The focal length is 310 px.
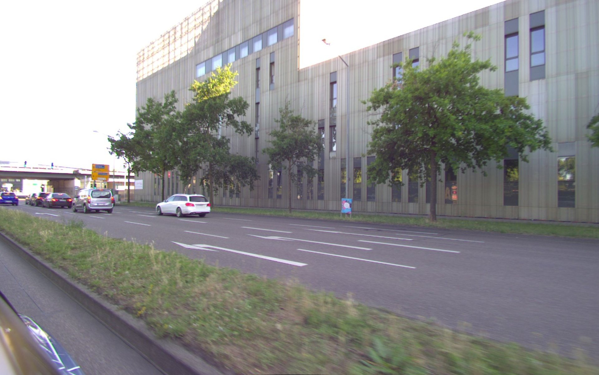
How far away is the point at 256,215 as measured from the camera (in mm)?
22975

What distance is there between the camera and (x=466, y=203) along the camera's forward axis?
21063 millimetres

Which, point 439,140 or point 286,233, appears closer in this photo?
point 286,233

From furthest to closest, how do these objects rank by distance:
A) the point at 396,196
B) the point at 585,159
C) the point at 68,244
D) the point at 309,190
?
the point at 309,190
the point at 396,196
the point at 585,159
the point at 68,244

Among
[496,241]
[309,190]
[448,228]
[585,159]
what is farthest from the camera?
[309,190]

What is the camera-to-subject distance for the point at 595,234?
1162 centimetres

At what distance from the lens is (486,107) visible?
13037 millimetres

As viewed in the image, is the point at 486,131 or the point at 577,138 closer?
the point at 486,131

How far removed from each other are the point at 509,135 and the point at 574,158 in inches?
350

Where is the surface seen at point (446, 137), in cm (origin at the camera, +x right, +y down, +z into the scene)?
(666, -210, 1365)

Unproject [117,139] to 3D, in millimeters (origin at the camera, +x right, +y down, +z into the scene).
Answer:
(-23436, -6024, 41104)

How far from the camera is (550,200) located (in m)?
18.1

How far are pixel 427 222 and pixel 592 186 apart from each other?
988 centimetres

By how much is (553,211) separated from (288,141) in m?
16.3

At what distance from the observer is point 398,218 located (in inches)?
773

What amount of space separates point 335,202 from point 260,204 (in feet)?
32.5

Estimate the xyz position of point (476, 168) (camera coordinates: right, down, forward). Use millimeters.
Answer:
(12087, -1145, 20732)

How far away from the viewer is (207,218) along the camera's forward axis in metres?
20.2

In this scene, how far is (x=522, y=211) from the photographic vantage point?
19.0 m

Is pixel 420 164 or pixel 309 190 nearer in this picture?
pixel 420 164

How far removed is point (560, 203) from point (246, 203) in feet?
91.1

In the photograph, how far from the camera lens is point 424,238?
11499 millimetres

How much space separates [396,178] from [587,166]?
10.0 meters
